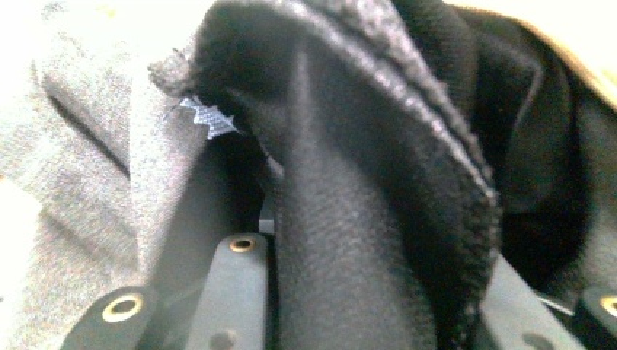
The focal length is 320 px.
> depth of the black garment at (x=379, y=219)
roughly 2.4 in
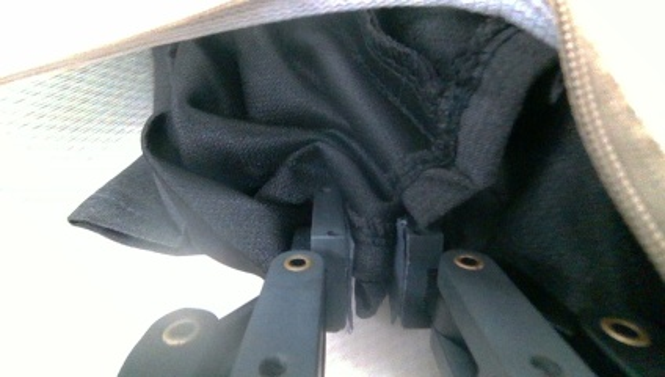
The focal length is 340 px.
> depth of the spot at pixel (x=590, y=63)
roughly 2.4 in
